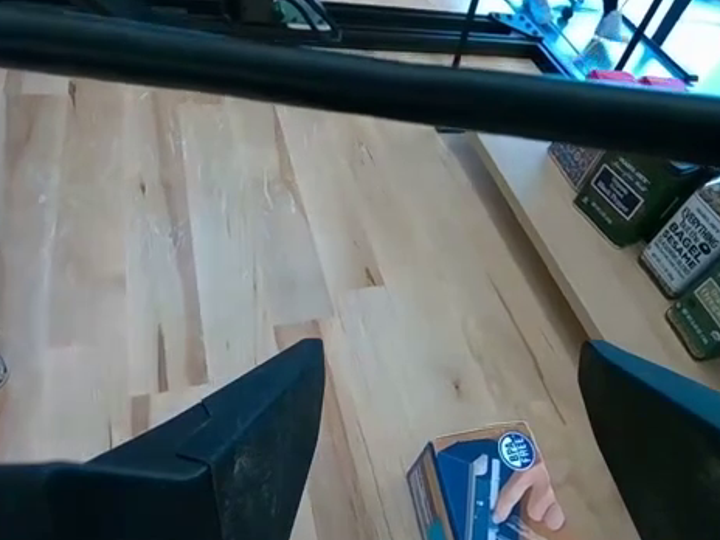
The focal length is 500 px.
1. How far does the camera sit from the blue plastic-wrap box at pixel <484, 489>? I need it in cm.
23.7
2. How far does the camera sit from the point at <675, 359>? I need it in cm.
32.0
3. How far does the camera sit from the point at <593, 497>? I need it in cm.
30.0
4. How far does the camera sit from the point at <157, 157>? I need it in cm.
43.2
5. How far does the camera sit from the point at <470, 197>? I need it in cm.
46.2
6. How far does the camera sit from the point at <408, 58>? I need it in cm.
60.8
